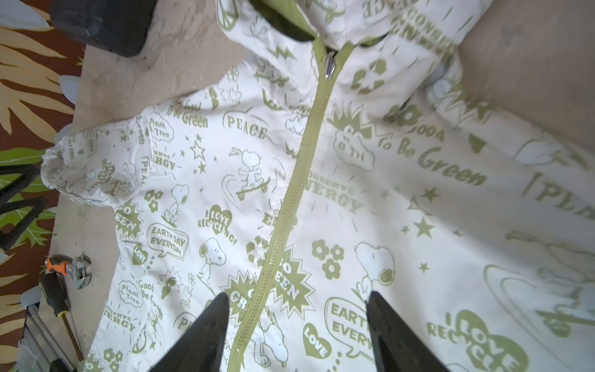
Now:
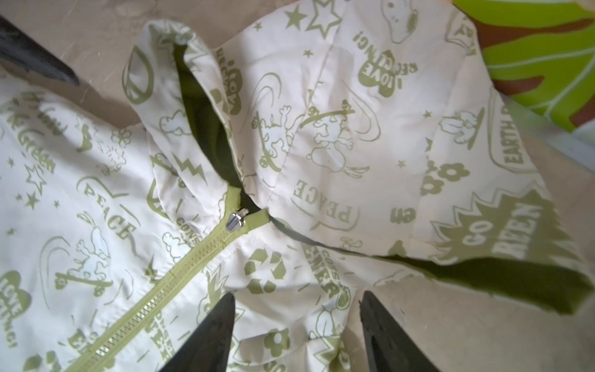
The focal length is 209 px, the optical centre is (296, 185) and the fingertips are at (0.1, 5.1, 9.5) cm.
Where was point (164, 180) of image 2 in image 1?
[269, 85]
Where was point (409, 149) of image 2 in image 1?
out of view
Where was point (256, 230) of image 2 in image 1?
[348, 61]
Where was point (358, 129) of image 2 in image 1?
out of view
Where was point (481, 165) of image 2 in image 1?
out of view
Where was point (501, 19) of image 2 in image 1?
out of view
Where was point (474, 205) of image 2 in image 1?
out of view
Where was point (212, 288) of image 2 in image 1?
[337, 120]
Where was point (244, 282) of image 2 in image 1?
[354, 93]
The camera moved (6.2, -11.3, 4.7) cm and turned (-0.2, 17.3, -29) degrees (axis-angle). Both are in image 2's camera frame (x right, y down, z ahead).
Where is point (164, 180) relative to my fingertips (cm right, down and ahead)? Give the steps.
In image 1: (269, 85)
Lens distortion: small
Without the rotation = (269, 85) rotated by (0.2, -17.3, 29) degrees = (260, 63)
Disparity in y = 63 − 180 = -117 px
Pixels from centre = 63 − 185 = -122 px
Depth = (focal length × move down − pixels from centre × move ahead) ÷ disparity = (209 × (-11.3) − (-122) × 4.7) ÷ (-117) = (-2361.7 − (-573.4)) ÷ (-117) = -1788.3 ÷ (-117) = 15.3 cm
Right of the camera = (x − centre x) × depth ÷ focal length = (164 − 296) × 15.3 ÷ 209 = -9.7 cm
Down from the camera = (y − centre y) × depth ÷ focal length = (180 − 185) × 15.3 ÷ 209 = -0.4 cm
From the fingertips = (right, down, depth) − fingertips = (-9.7, -0.4, 15.3) − (0.1, 5.1, 9.5) = (-9.8, -5.5, 5.8) cm
Would the fingertips close on that exact spot? no
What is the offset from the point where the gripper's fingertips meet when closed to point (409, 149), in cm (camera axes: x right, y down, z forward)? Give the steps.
In image 1: out of view, so can't triangulate
Estimated depth ≈ 15.8 cm
Right of the camera ≈ 8.6 cm
Down from the camera ≈ -2.5 cm
From the fingertips = (right, down, depth) − fingertips = (8.6, -2.5, 15.8) − (0.1, 5.1, 9.5) = (8.5, -7.6, 6.3) cm
Would the fingertips close on that exact spot? no
